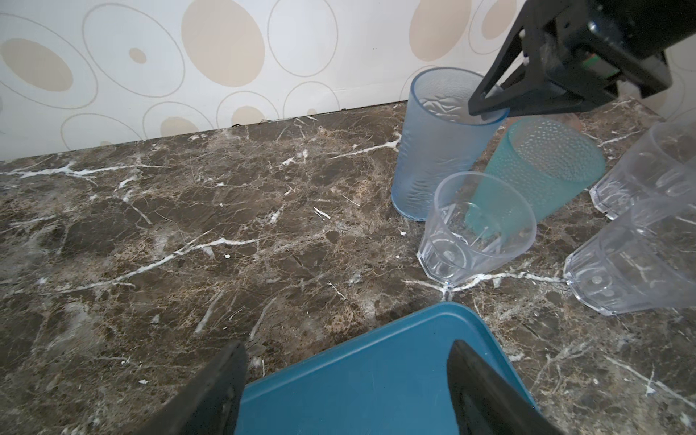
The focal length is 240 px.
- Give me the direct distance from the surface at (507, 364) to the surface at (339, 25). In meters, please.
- 0.442 m
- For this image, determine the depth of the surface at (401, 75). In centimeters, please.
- 44.8 cm
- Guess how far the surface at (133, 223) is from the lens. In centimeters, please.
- 29.8 cm
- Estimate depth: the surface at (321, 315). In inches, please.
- 9.7 in
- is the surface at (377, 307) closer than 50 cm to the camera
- Yes
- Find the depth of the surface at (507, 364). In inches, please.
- 8.4 in
